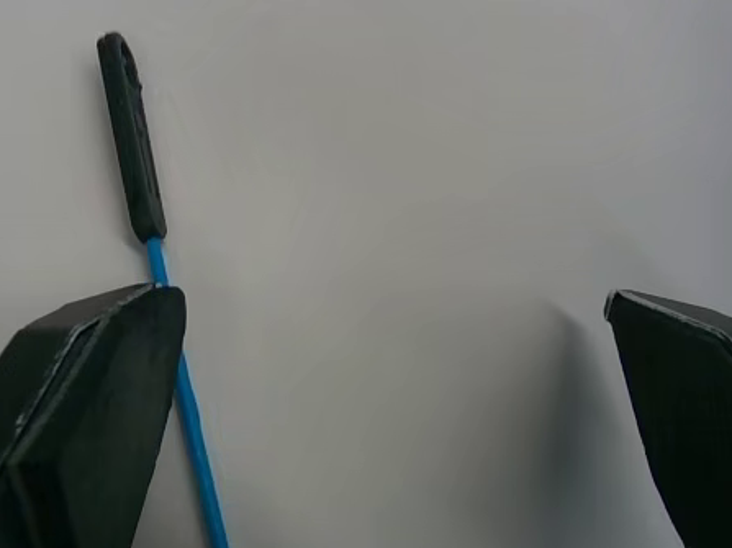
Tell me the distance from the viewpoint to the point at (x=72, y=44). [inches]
4.5 in

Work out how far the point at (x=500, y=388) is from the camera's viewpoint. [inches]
4.1 in

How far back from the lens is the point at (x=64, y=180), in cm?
10.7 cm

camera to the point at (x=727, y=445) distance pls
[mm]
69 mm

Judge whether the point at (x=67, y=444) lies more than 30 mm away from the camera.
yes

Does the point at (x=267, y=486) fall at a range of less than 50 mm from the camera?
no

